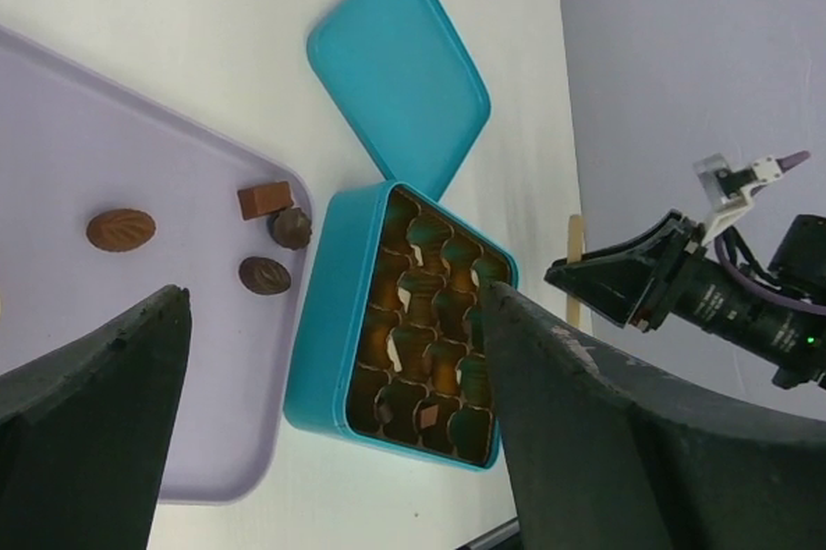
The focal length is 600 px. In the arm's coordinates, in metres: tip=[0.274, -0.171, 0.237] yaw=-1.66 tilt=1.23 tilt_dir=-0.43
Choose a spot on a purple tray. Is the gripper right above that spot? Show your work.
Purple tray: at (21, 132)
Spot straight below the gripper: (36, 321)
Gap right in the image ≈ -0.018 m
Gap up in the image ≈ 0.098 m
Image right, in the arm's axes = (cos(yaw), sin(yaw)) = (cos(-1.66), sin(-1.66)) = (-0.089, -0.996)
Image up, in the arm's axes = (-sin(yaw), cos(yaw)) = (0.996, -0.089)
Move = gap right × image right + gap up × image up = -0.018 × (-0.089, -0.996) + 0.098 × (0.996, -0.089) = (0.099, 0.009) m
New position = tip + move = (0.274, -0.171) + (0.099, 0.009) = (0.373, -0.162) m
Length of the move = √(0.099² + 0.009²) = 0.099 m
Lined up (within 0.02 m)? 0.099 ≥ 0.02, so no
